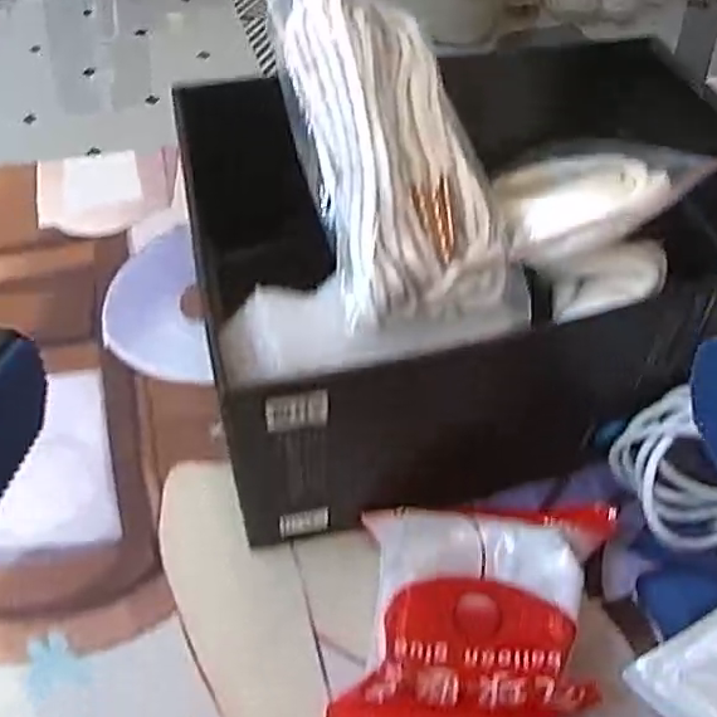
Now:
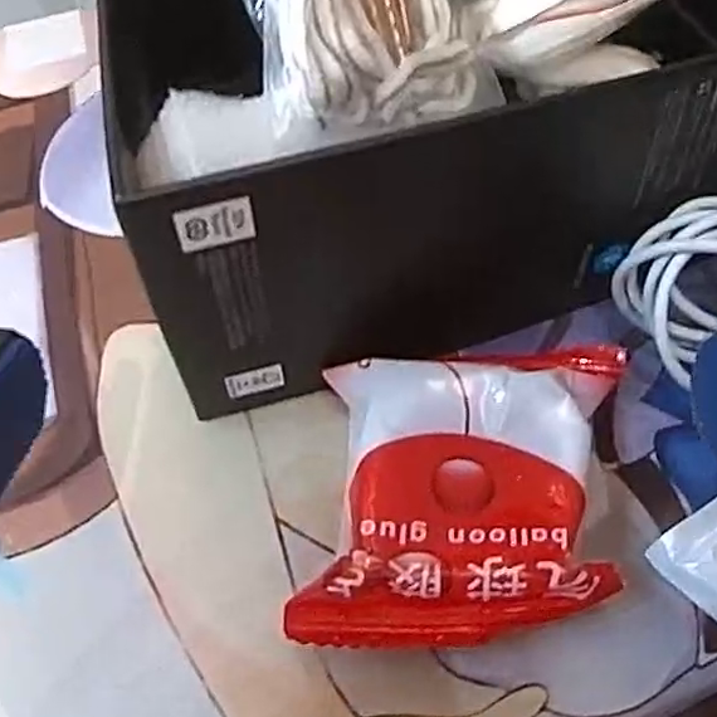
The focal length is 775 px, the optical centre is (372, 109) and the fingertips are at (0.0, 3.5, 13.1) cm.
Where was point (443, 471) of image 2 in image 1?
[462, 604]
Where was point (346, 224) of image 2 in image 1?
[394, 403]
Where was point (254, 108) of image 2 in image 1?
[325, 307]
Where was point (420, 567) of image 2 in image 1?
[441, 680]
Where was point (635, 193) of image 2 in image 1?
[636, 379]
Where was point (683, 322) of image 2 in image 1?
[667, 486]
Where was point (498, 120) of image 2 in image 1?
[528, 334]
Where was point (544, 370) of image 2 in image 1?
[547, 524]
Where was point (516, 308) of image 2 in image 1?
[528, 467]
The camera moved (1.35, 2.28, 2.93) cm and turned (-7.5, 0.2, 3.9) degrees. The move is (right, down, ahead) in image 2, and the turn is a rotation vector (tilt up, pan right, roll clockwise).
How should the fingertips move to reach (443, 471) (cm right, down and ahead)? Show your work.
Same point in image 1: (462, 604)
Lens distortion: too large to triangulate
Depth ≈ 13.2 cm
Right of the camera ≈ 1.3 cm
Down from the camera ≈ 6.7 cm
From the fingertips = (right, down, depth) − fingertips = (1.3, 6.7, 13.2) − (0.0, 3.5, 13.1) = (1.3, 3.2, 0.1) cm
Would closing now pinch that exact spot? no
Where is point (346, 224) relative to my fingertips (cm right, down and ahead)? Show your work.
Same point in image 1: (394, 403)
Lens distortion: too large to triangulate
Depth ≈ 13.5 cm
Right of the camera = (x − centre x) × depth / focal length = (346 − 372) × 13.5 / 775 = -0.5 cm
Down from the camera = (y − centre y) × depth / focal length = (224 − 109) × 13.5 / 775 = 2.0 cm
From the fingertips = (right, down, depth) − fingertips = (-0.5, 2.0, 13.5) − (0.0, 3.5, 13.1) = (-0.5, -1.5, 0.4) cm
Would closing now pinch that exact spot? maybe
